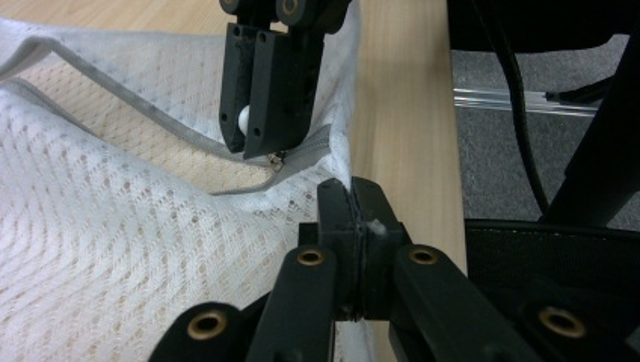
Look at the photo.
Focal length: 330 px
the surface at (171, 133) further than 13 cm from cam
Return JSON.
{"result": true}
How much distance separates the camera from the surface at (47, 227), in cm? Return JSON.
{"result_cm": 10.8}
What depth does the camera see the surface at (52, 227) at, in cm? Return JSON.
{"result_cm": 10.8}
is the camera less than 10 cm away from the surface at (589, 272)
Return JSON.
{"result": false}
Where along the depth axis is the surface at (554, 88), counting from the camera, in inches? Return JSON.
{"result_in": 52.9}
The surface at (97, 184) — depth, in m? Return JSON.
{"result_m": 0.111}
